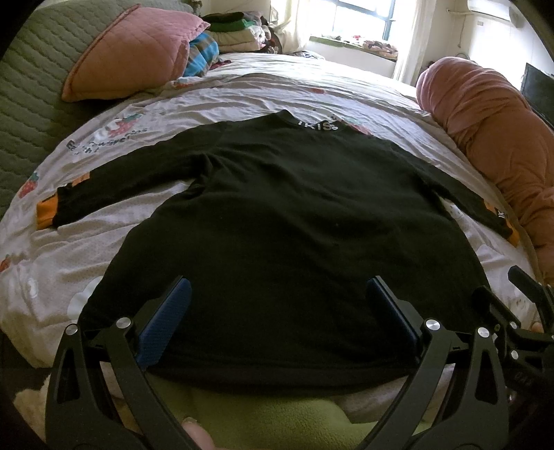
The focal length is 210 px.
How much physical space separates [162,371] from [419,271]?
26.5 cm

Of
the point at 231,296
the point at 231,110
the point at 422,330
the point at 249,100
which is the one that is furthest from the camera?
the point at 249,100

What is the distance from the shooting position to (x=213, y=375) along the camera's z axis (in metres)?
0.12

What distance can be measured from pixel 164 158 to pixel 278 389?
1.104 ft

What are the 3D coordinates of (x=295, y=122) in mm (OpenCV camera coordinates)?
(39, -206, 412)

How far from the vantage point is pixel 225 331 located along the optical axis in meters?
0.14

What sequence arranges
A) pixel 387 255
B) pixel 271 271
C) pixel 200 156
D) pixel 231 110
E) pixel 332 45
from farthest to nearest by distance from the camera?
pixel 332 45
pixel 231 110
pixel 200 156
pixel 387 255
pixel 271 271

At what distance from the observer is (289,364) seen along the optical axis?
132 millimetres

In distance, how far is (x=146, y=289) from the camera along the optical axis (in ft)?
0.49

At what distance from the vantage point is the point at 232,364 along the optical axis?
12.8 cm

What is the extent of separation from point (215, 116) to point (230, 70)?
0.62 m

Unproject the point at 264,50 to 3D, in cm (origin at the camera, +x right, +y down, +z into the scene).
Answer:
(-11.1, -149.4, 142.9)

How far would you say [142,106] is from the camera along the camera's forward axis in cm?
47.1

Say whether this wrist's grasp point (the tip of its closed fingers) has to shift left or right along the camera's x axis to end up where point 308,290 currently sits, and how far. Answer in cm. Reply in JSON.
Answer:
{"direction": "right", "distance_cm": 2.8}

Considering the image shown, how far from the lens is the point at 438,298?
169mm

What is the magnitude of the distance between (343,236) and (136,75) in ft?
2.41

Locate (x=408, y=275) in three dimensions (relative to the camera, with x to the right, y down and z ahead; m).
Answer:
(0.141, 0.058, 0.191)

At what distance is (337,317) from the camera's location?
16.1 centimetres

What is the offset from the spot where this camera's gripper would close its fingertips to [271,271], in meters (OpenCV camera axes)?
(-0.004, 0.010, 0.055)

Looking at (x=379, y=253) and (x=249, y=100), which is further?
(x=249, y=100)

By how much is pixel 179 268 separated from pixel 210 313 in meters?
0.05

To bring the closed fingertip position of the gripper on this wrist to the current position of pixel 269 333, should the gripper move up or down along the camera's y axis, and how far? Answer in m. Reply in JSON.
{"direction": "down", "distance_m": 0.052}

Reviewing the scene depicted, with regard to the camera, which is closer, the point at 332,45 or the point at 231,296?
the point at 231,296

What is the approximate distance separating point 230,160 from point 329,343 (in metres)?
0.27

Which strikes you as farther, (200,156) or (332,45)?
(332,45)

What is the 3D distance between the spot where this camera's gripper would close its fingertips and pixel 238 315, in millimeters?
56

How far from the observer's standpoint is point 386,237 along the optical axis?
0.737 ft
